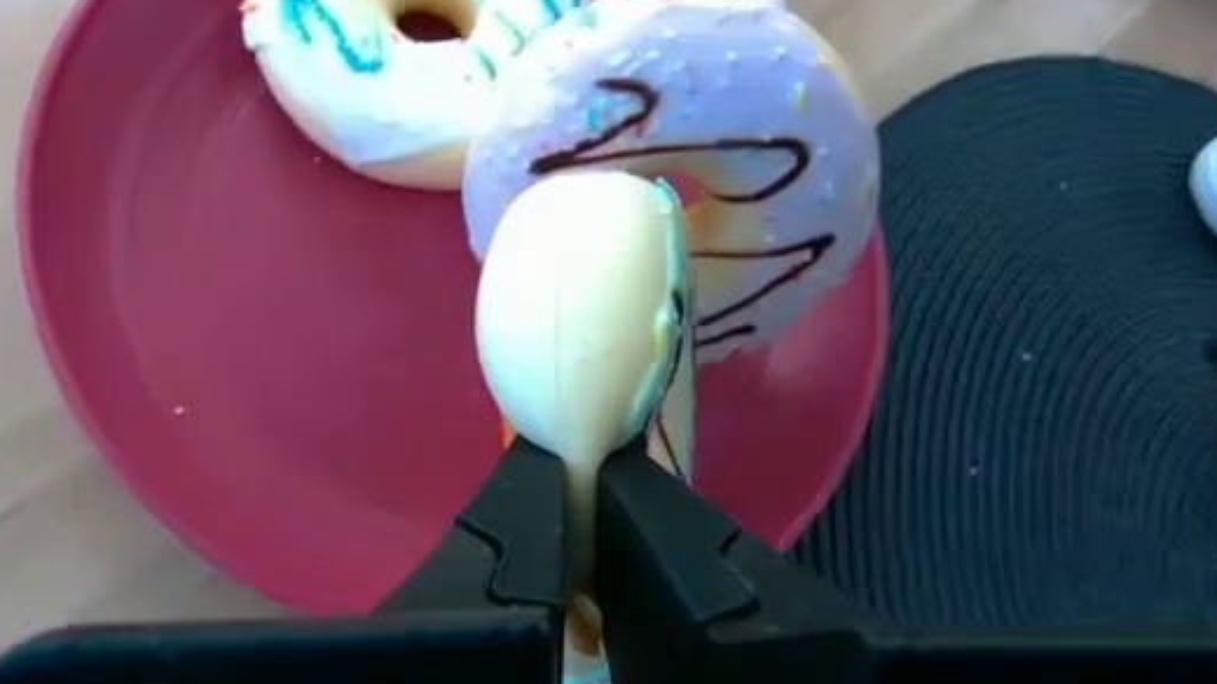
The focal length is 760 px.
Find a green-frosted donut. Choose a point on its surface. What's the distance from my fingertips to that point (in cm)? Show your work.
Where the fingertips would meet: at (593, 475), depth ≈ 11.0 cm
Green-frosted donut: at (574, 441), depth ≈ 9.4 cm
Forward = object depth − fingertip depth = 9.4 − 11.0 = -1.6 cm
Right of the fingertips ≈ -0.4 cm
Down from the fingertips ≈ -0.7 cm
Distance = √(forward² + right² + down²) = √((-1.6)² + (-0.4)² + (-0.7)²) = 1.8 cm
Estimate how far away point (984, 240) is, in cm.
24.7
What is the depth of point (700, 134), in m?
0.135
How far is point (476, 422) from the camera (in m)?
0.182
